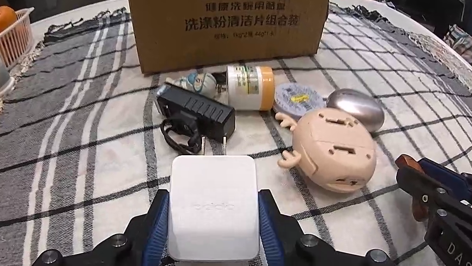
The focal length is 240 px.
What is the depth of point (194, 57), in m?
0.253
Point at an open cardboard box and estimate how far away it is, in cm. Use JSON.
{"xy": [228, 3], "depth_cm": 21.4}
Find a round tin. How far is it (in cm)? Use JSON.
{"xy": [298, 100], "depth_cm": 20.2}
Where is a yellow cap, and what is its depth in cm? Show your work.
Pixel: (266, 89)
Endpoints: (267, 66), (267, 110)
Size in the image = 110 - 66 = 44 px
True size ≈ 3.8 cm
Distance = focal length · true size / size in the image = 240 · 3.8 / 44 = 20.7 cm
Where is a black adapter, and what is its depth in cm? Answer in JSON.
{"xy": [196, 112], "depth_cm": 18.0}
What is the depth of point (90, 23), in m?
0.408
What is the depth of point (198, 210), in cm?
10.7
